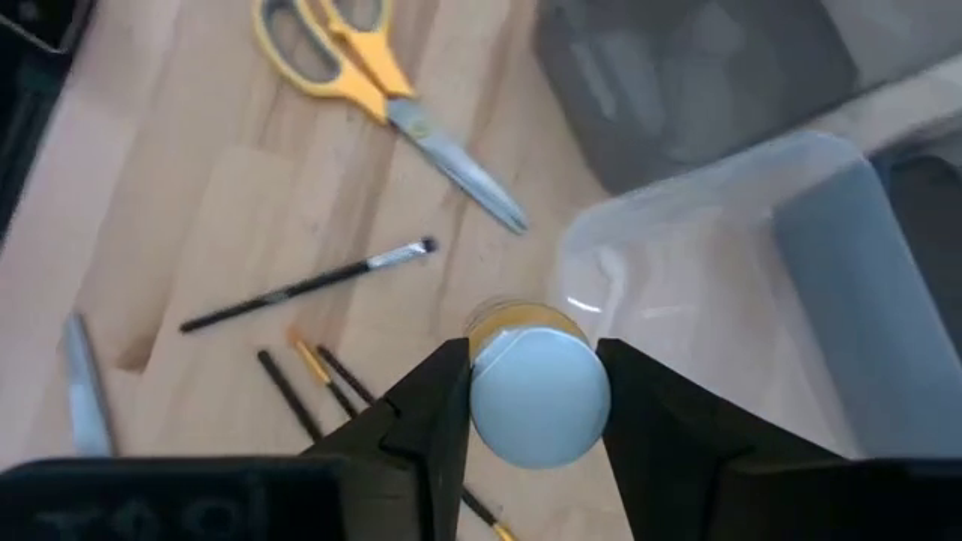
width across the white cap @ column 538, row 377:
26 millimetres.
